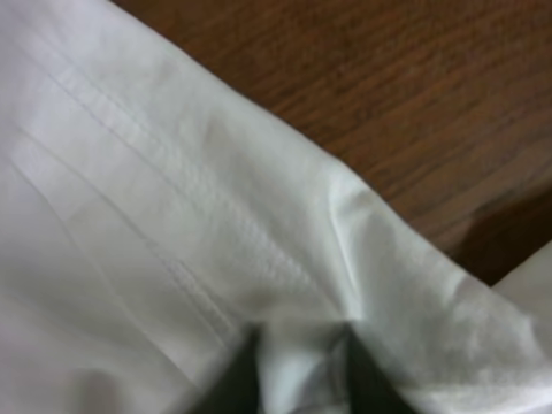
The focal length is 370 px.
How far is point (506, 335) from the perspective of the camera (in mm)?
100

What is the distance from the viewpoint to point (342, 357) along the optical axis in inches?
4.22

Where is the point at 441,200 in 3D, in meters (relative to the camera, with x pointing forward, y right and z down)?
(0.105, 0.048, -0.002)

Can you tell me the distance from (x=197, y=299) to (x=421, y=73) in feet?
0.301

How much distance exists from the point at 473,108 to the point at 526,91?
0.64 inches

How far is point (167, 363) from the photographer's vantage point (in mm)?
112

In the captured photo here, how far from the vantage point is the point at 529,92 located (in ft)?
0.333

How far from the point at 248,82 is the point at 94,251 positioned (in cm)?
6.6

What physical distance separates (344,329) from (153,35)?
0.327 ft

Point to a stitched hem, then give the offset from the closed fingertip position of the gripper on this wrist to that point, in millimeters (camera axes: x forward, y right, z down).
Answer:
[135, 161], offset (15, -47, -47)

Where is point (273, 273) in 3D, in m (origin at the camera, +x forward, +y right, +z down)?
(0.107, -0.001, 0.019)

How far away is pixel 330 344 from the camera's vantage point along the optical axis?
0.107 meters

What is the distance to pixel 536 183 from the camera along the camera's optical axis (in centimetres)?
10.2

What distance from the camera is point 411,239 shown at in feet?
0.339

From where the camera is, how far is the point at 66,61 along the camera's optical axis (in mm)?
109
